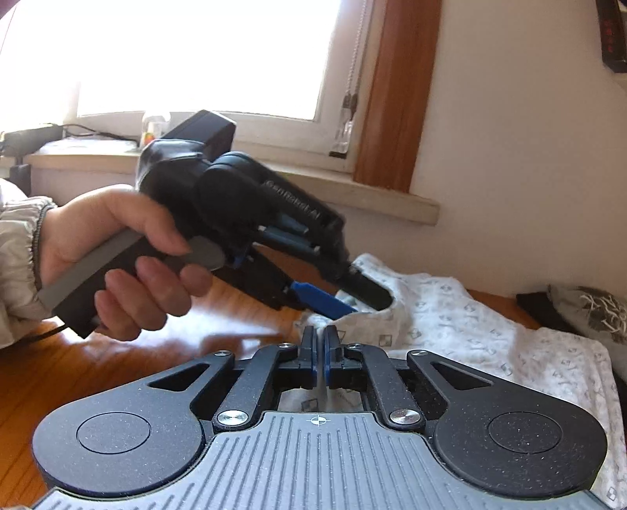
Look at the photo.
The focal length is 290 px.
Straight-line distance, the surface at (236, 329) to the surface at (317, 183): 0.194 m.
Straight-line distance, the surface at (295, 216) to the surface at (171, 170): 0.068 m.
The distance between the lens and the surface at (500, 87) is 0.278 m.
